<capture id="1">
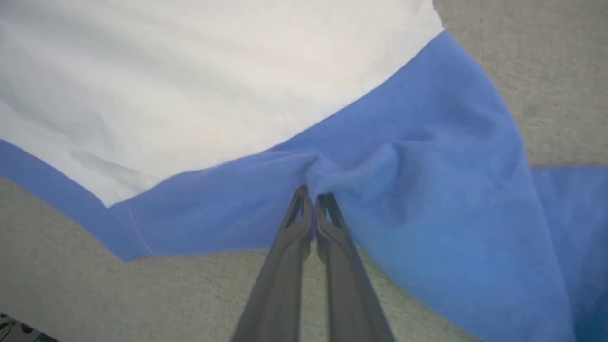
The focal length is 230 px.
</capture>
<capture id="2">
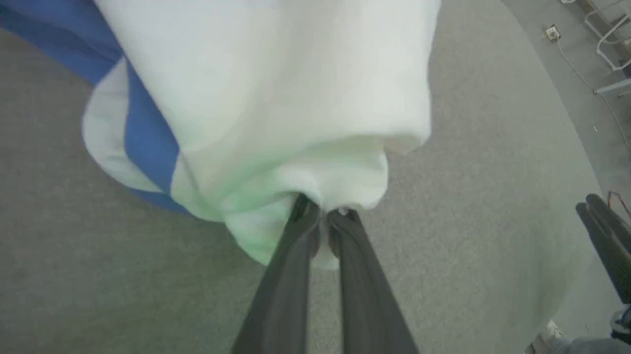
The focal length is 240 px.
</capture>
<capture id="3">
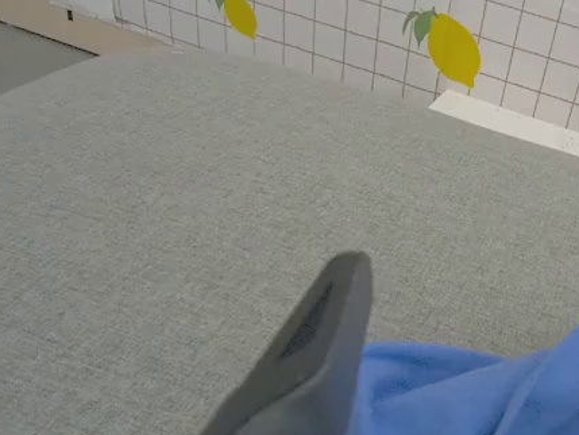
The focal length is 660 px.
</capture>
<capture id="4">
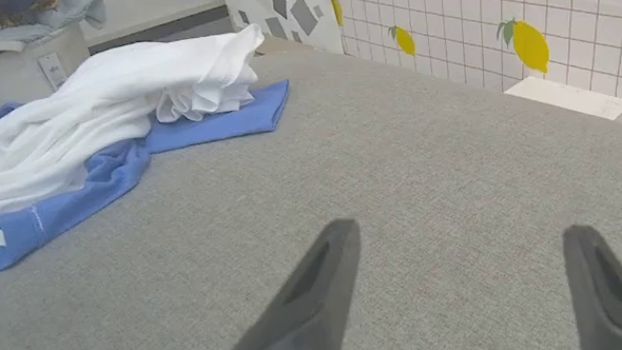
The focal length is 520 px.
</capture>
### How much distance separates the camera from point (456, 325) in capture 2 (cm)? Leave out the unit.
16.6

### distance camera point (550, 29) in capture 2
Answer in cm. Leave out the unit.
145.1

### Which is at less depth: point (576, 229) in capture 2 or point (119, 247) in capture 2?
point (119, 247) in capture 2

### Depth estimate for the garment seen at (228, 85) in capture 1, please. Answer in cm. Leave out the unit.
13.0

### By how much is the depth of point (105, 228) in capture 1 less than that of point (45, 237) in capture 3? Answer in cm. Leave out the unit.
16.6

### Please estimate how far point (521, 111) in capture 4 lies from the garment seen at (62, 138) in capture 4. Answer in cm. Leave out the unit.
33.9

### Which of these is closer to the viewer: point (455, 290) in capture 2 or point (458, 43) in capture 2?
point (455, 290) in capture 2

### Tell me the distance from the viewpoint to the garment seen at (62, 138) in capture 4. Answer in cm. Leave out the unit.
41.5

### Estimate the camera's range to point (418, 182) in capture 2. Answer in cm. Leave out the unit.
18.3

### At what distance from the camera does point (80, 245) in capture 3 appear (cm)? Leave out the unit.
28.7

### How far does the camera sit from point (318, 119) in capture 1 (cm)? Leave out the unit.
12.2

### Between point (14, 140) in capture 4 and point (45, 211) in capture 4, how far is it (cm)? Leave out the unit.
7.8

